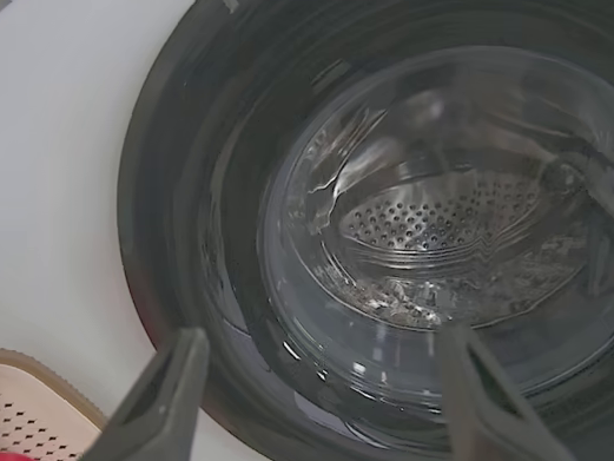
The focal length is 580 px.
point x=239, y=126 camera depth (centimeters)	37.4
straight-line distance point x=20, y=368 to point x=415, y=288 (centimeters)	30.9
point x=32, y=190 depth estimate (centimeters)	42.4
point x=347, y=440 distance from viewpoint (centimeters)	44.9
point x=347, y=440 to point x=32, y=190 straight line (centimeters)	30.7
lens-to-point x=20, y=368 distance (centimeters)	42.2
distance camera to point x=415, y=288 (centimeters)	46.3
